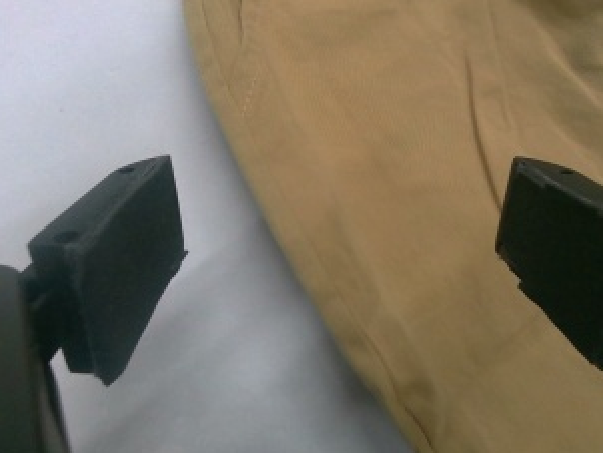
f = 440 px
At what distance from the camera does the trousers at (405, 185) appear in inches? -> The depth is 5.9 inches.
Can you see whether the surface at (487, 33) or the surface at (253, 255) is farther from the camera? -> The surface at (487, 33) sits farther back.
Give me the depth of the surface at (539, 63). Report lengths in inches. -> About 6.8 inches from the camera.
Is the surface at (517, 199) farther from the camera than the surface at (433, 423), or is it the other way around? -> The farther one is the surface at (433, 423).
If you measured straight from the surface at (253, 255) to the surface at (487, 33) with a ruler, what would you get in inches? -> It's about 5.3 inches.
